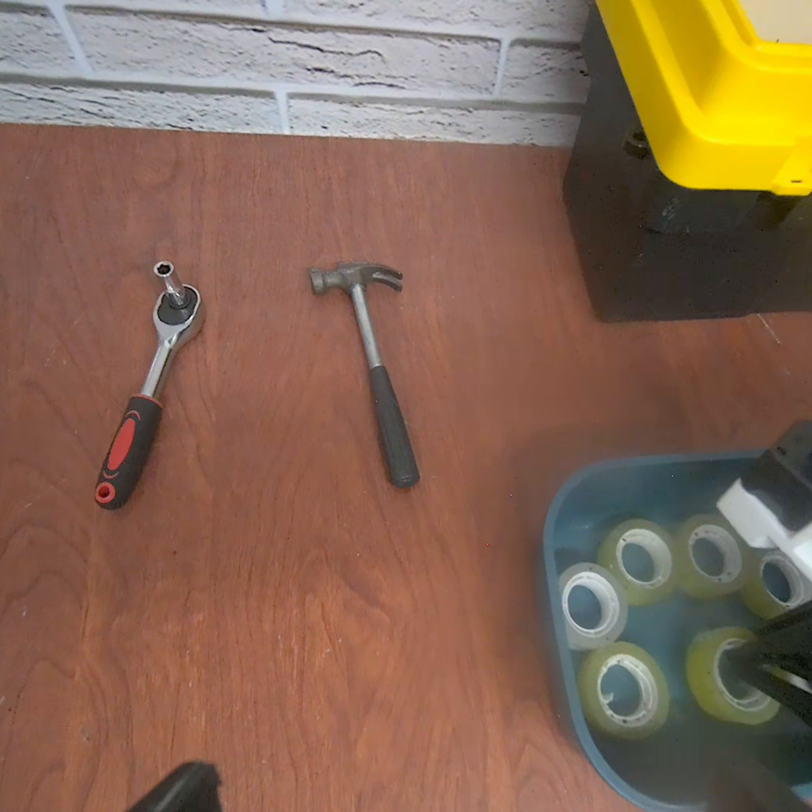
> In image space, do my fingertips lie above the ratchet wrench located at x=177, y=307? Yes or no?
No
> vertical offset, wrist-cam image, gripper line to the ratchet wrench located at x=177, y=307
Up 24 mm
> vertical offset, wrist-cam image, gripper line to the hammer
Up 38 mm
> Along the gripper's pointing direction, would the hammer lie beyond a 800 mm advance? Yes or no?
No
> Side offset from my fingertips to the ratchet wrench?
Left 197 mm
